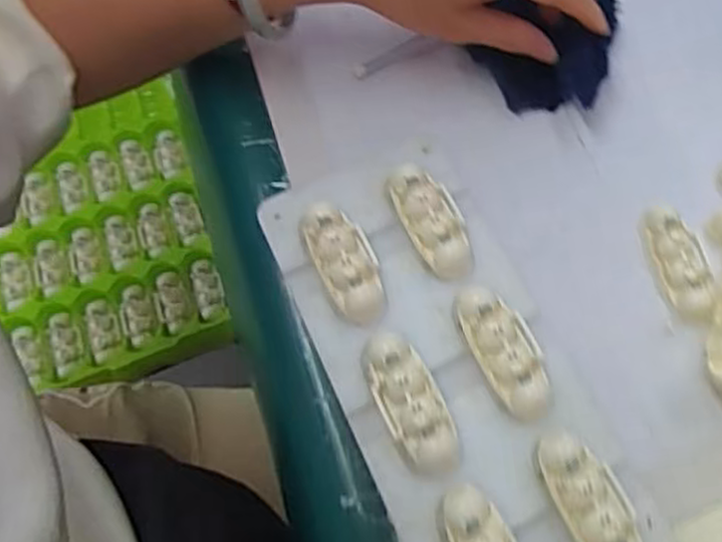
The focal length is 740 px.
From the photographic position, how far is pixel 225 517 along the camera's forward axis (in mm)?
437

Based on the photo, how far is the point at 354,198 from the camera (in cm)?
37.2

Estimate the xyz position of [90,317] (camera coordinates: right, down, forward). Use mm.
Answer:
(-234, 36, 715)

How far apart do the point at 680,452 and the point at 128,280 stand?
52.7cm

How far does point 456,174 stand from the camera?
1.240ft

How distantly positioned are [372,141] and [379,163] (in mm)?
20

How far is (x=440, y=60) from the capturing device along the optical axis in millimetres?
420

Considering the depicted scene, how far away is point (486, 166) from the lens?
1.258ft

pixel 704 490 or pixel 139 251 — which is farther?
pixel 139 251

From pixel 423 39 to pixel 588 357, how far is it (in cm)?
21.1

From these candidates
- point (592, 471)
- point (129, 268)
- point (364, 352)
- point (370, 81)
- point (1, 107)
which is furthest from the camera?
point (129, 268)

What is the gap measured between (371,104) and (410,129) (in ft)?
0.10

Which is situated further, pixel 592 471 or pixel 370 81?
pixel 370 81

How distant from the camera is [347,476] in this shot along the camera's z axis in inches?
13.83

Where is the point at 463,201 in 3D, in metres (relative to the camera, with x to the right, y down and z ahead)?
(0.052, -0.035, 0.369)

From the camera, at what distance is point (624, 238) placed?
0.37m

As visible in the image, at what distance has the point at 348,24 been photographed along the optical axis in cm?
43.3

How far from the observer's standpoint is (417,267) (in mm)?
362

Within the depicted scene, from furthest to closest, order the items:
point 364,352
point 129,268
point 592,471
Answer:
point 129,268 > point 364,352 > point 592,471

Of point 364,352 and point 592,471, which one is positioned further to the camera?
point 364,352

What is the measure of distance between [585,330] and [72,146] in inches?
23.30

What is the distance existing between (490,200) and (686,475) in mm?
158

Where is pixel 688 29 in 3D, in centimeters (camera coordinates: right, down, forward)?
(21.3, -15.7, 43.9)
